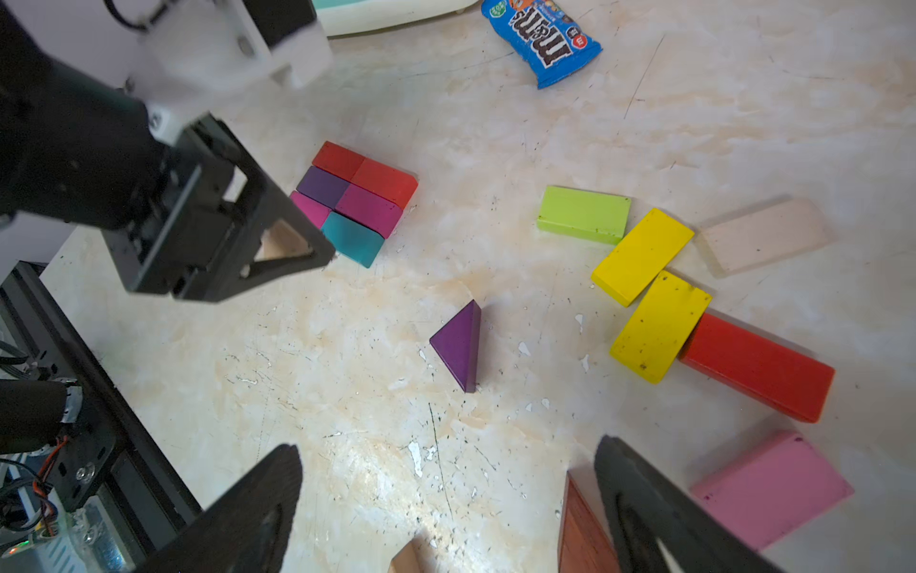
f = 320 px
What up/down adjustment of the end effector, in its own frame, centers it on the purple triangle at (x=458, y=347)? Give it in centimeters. 5.0 centimeters down.
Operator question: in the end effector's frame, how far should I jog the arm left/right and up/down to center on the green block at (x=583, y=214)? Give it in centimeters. 9.8 centimeters to the right / 2.0 centimeters up.
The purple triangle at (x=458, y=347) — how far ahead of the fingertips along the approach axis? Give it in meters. 0.111 meters.
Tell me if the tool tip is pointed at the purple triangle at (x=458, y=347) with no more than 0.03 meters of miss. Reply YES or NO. NO.
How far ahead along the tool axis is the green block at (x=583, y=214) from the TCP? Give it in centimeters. 16.7 centimeters.
